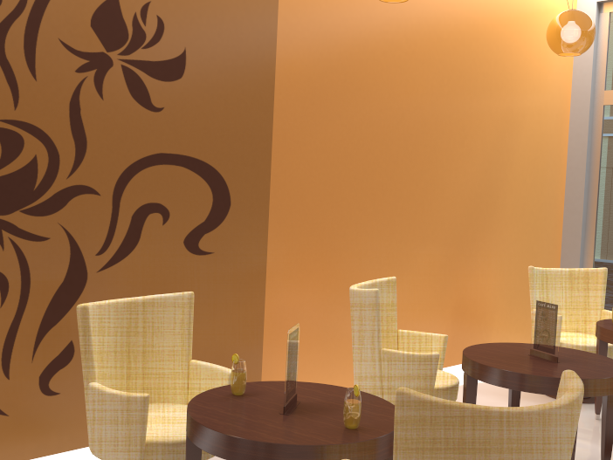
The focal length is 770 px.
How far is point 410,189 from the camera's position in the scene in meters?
6.08

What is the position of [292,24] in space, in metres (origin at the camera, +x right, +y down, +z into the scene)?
(-0.09, -1.34, 5.06)

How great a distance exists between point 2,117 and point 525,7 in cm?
504

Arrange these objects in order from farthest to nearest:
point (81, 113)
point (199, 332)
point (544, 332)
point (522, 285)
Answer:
1. point (522, 285)
2. point (199, 332)
3. point (544, 332)
4. point (81, 113)

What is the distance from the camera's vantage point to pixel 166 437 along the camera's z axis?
11.0 ft

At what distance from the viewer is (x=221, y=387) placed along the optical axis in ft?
11.2

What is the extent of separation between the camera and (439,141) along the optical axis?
631 centimetres

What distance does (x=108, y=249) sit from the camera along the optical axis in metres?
4.21

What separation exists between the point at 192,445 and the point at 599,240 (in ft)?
19.0

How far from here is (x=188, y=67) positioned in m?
4.50

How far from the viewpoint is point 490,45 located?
6725 mm

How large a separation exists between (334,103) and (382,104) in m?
0.51

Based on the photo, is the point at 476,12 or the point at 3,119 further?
the point at 476,12

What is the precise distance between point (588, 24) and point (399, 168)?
5.59ft

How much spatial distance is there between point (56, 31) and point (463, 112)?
12.1ft

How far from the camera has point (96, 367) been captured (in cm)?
356

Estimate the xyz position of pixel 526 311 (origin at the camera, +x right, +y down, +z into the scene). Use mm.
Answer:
(2098, 776, 7493)

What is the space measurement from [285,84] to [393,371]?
197 centimetres

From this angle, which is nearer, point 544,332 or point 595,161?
point 544,332

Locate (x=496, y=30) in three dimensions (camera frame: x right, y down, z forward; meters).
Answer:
(1.65, -1.73, 6.77)

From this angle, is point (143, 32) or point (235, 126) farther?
point (235, 126)

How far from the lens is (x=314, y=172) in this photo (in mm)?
5309

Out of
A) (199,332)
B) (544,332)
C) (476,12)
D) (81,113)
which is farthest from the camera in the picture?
(476,12)
